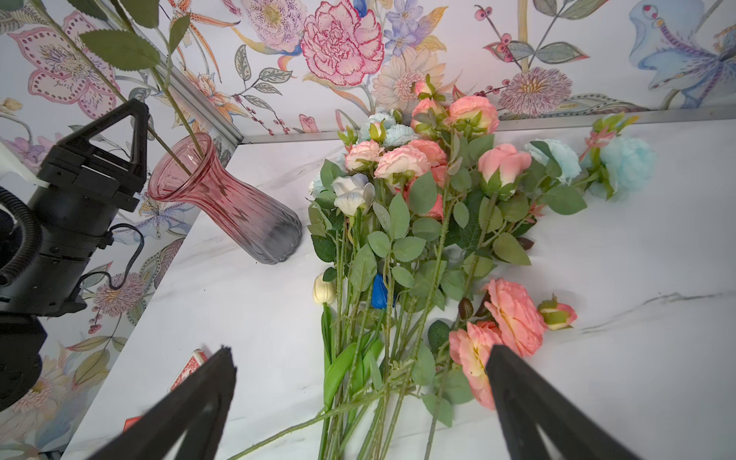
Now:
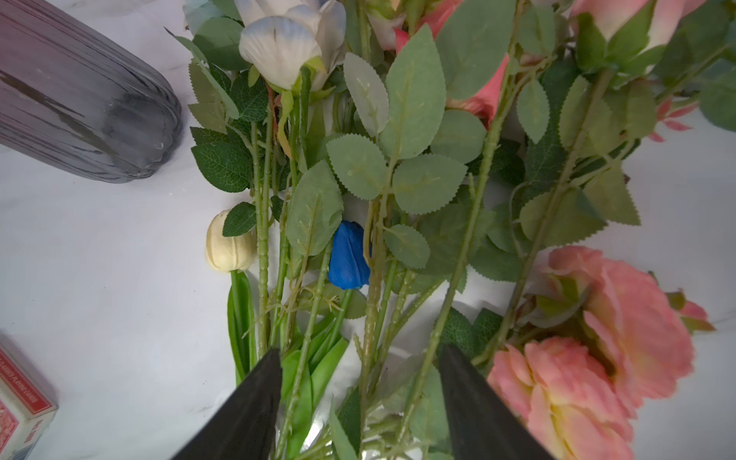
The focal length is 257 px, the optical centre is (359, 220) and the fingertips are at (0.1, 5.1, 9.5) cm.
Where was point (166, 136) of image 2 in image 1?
[295, 240]
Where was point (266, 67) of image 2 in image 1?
[343, 208]
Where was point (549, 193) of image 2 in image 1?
[475, 251]
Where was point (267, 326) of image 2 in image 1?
[340, 329]
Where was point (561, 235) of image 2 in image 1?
[482, 271]
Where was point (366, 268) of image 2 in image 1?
[388, 295]
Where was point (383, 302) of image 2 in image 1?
[399, 315]
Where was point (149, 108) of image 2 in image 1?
[289, 227]
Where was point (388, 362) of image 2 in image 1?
[406, 354]
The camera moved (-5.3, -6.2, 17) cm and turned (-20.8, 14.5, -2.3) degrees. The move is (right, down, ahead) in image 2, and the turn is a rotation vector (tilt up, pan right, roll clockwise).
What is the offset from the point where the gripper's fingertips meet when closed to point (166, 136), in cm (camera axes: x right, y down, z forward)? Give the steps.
Same point in image 1: (295, 240)
Lens distortion: small
With the camera's turn undone = (295, 240) rotated by (20.8, -14.5, 2.3) degrees = (215, 137)
Disparity in x = 215 − 166 = 49 px
Pixels from centre = 215 − 359 = -144 px
Depth = (focal length × move right − pixels from centre × move ahead) / disparity = (257 × (-5.3) − (-144) × 17) / 49 = (-1362.1 − (-2448)) / 49 = 1085.9 / 49 = 22.2 cm
Right of the camera ≈ -16.7 cm
Down from the camera ≈ -6.8 cm
From the fingertips = (right, down, depth) − fingertips = (-16.7, -6.8, 22.2) − (0.1, 5.1, 9.5) = (-16.8, -11.9, 12.7) cm
Would closing now pinch that exact spot? no
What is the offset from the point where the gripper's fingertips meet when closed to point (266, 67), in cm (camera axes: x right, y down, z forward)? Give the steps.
Same point in image 1: (343, 208)
Lens distortion: small, but non-square pixels can throw off triangulation
Depth ≈ 14.6 cm
Right of the camera ≈ -5.3 cm
Down from the camera ≈ -8.1 cm
From the fingertips = (right, down, depth) − fingertips = (-5.3, -8.1, 14.6) − (0.1, 5.1, 9.5) = (-5.4, -13.2, 5.1) cm
Would closing now pinch that exact spot? no
